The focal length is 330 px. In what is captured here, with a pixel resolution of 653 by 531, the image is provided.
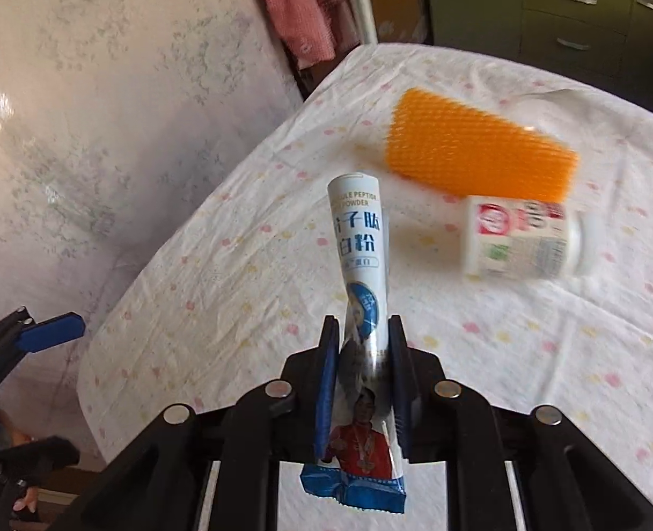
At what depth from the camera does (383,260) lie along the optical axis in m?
0.11

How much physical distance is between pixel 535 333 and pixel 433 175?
0.13 m

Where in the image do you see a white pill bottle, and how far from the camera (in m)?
(523, 243), 0.146 m

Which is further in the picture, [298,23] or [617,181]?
[298,23]

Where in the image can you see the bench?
(633, 377)

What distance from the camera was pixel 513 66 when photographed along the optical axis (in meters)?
0.26

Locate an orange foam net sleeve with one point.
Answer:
(477, 152)

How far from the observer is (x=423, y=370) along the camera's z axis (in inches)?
3.49

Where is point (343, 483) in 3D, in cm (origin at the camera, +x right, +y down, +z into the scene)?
(0.3, 7.0, 8.9)

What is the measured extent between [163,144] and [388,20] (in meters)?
0.81

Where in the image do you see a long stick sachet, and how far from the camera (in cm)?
(359,270), 10.6 cm

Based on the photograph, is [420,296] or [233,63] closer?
[420,296]

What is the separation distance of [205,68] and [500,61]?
2.527 ft

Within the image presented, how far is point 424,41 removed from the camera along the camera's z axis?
1157mm

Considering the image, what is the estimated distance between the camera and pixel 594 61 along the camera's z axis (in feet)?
2.62

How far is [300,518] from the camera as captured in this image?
143 millimetres

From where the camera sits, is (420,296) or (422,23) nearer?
(420,296)

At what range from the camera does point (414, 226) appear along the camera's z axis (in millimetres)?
221

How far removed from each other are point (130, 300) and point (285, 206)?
6.62 inches

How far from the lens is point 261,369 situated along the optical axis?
0.650 ft

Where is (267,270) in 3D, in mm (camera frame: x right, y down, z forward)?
(-43, 4, 236)
